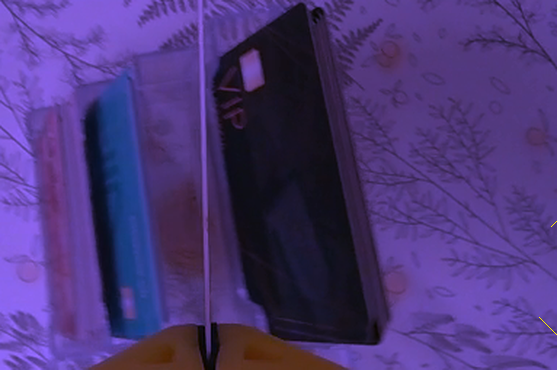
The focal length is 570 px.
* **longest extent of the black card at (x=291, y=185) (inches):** 3.4
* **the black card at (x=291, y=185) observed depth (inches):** 6.0
